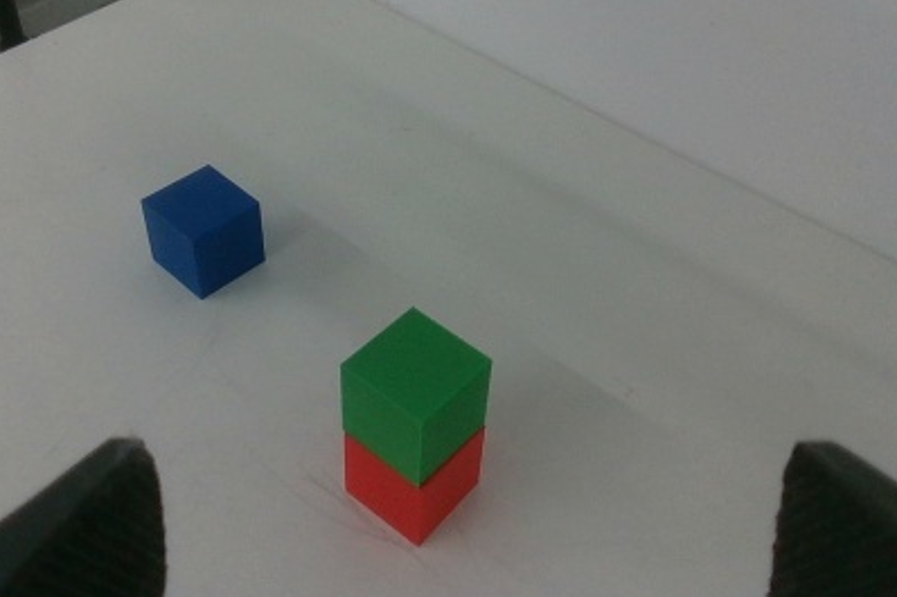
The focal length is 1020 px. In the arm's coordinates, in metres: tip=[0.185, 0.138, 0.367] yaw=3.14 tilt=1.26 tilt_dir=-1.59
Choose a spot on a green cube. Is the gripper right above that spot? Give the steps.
Green cube: pixel (413, 375)
Going straight down, the gripper lands: below the picture
Error right in the picture: about 0.001 m
Error up in the picture: about 0.251 m
Picture right, in the arm's axes = (cos(yaw), sin(yaw)) = (cos(3.14), sin(3.14)) = (-1.000, 0.002)
Picture up, in the arm's axes = (-sin(yaw), cos(yaw)) = (-0.002, -1.000)
Move = error right * picture right + error up * picture up = 0.001 * (-1.000, 0.002) + 0.251 * (-0.002, -1.000) = (-0.002, -0.251) m
Target = tip + move = (0.185, 0.138) + (-0.002, -0.251) = (0.183, -0.113) m
Length of the move = sqrt((-0.002)^2 + (-0.251)^2) = 0.251 m
Lined up (within 0.02 m)? 0.251 >= 0.02, so no
